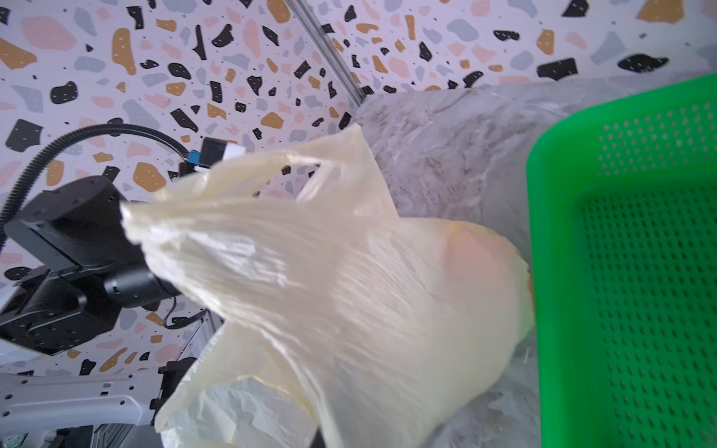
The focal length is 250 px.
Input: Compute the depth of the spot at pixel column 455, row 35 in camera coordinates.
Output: 48.6 cm
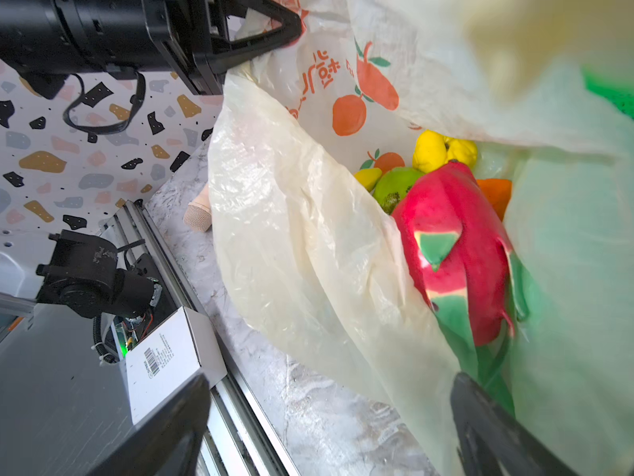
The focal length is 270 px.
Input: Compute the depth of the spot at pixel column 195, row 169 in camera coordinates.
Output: 60.3 cm
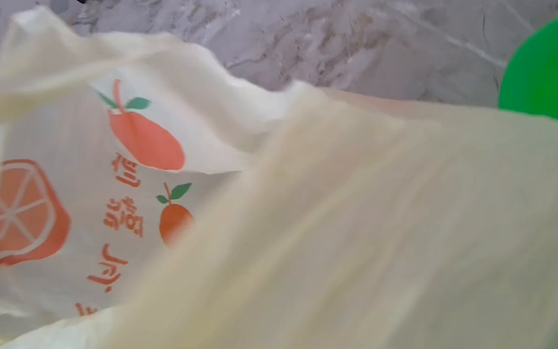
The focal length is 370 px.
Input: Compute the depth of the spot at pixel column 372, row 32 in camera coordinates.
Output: 37.5 cm
